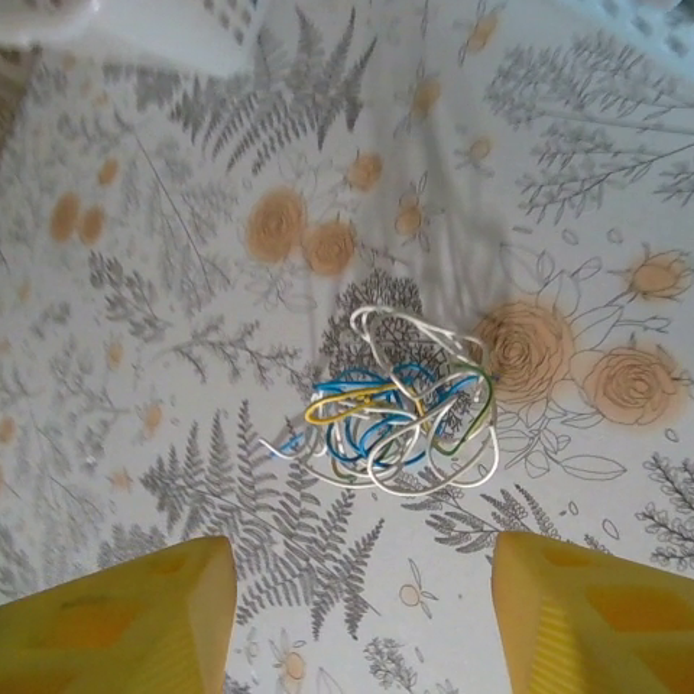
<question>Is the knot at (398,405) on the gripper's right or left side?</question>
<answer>Right</answer>
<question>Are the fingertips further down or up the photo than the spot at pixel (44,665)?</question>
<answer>Up</answer>
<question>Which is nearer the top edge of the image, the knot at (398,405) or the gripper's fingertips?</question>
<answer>The knot at (398,405)</answer>
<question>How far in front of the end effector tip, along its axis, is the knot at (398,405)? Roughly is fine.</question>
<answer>13 centimetres</answer>
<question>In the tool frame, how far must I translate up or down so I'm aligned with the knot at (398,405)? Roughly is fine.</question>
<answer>Down: 5 centimetres</answer>
